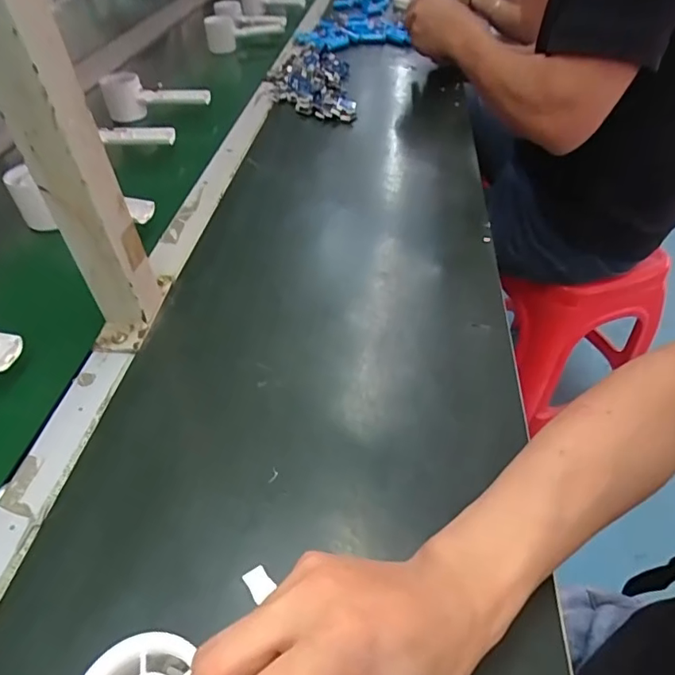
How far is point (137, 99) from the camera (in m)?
0.756
